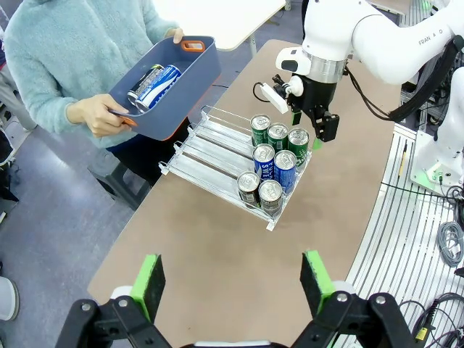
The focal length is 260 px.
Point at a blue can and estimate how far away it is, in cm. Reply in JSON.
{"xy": [286, 159], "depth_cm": 58.0}
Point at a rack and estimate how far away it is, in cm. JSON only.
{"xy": [214, 154], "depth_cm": 78.2}
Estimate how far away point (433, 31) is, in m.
0.26
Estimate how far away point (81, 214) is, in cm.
178.8
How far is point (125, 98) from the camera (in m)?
0.65
